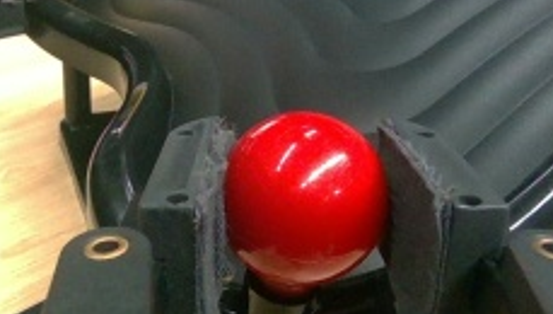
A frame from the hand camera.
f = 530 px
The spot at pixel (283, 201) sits 8.7 cm from the camera.
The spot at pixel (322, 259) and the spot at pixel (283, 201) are 1.2 cm apart.
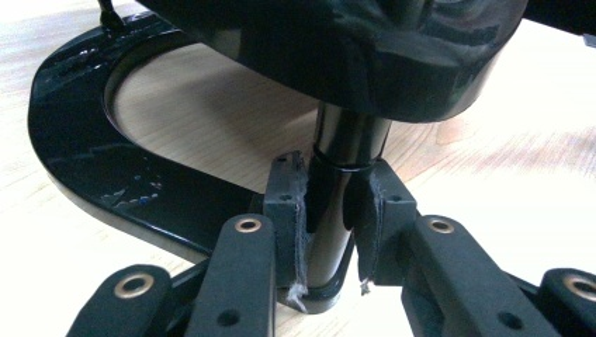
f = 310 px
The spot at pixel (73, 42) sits 21.9 cm from the camera.
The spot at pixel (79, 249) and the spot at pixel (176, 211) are 4.5 cm apart.
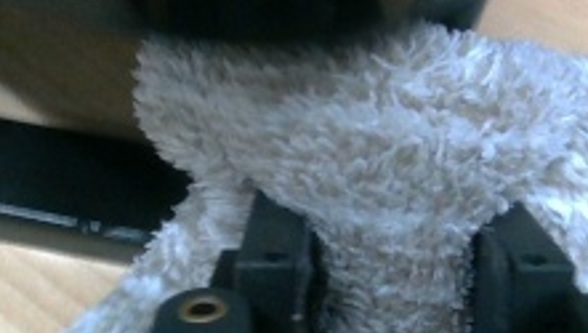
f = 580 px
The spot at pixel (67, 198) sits 14.5 cm from the camera.
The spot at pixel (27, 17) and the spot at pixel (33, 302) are 9.8 cm apart.
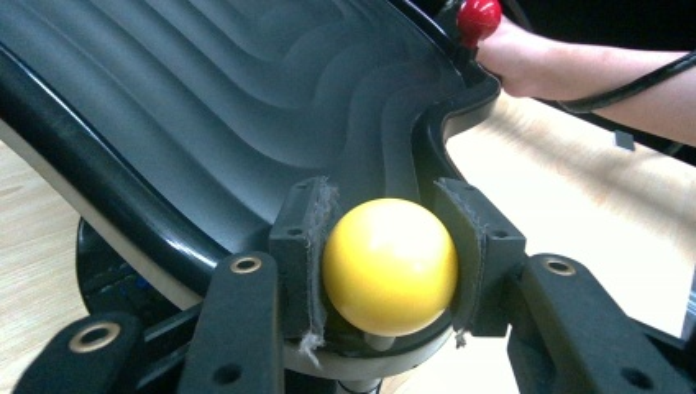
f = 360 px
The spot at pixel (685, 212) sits 35.9 cm from the camera.
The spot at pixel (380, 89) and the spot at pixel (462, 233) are 14.6 cm apart.
